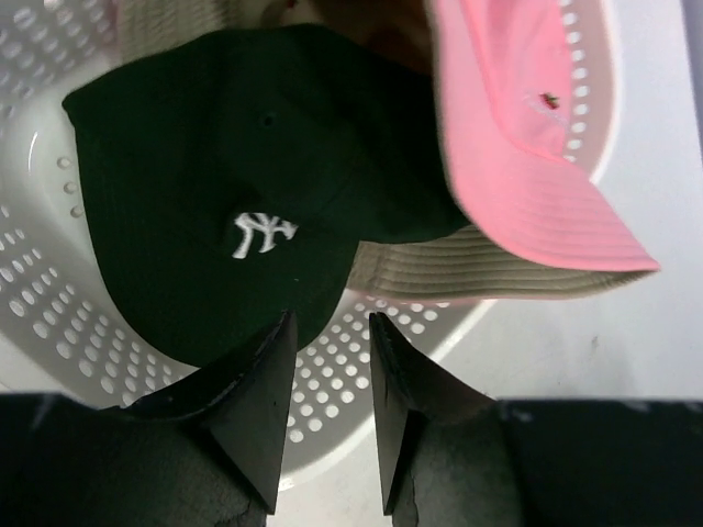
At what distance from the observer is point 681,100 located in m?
0.473

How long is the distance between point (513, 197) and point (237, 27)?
15.2cm

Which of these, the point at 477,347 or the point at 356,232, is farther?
the point at 477,347

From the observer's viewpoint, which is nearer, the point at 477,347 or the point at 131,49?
the point at 131,49

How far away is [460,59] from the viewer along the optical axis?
0.145m

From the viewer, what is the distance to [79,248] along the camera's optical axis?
0.217 meters

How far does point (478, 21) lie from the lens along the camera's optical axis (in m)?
0.179

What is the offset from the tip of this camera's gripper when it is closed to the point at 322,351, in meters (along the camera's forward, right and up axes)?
(0.125, -0.012, -0.036)

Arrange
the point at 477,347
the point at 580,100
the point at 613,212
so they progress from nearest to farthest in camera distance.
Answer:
the point at 613,212, the point at 580,100, the point at 477,347

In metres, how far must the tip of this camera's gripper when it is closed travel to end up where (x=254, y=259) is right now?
0.078

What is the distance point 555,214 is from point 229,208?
0.144 metres

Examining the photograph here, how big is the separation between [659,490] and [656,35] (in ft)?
1.813

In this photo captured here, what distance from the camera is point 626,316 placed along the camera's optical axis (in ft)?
1.651

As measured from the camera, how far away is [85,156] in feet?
0.628

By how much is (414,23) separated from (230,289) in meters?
0.202

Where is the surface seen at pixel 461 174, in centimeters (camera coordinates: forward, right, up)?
(15.3, 4.0, 3.4)

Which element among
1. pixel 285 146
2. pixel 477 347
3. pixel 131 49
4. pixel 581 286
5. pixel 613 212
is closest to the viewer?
pixel 285 146

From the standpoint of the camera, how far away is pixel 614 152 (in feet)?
1.417

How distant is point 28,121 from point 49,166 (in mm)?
21

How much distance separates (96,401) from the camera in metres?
0.168

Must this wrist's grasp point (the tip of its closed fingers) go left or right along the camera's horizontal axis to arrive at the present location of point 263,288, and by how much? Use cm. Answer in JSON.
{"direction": "left", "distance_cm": 3.9}

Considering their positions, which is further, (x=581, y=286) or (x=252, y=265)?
(x=581, y=286)

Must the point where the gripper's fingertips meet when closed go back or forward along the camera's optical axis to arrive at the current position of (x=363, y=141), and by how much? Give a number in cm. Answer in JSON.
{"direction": "forward", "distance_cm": 2.7}

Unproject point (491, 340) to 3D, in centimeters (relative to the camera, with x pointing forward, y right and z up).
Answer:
(39.4, 13.0, -6.6)

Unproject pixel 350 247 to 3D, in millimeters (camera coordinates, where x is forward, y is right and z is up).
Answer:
(268, 1, 13)

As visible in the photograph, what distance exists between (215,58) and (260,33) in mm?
20

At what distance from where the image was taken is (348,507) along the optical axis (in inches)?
13.70
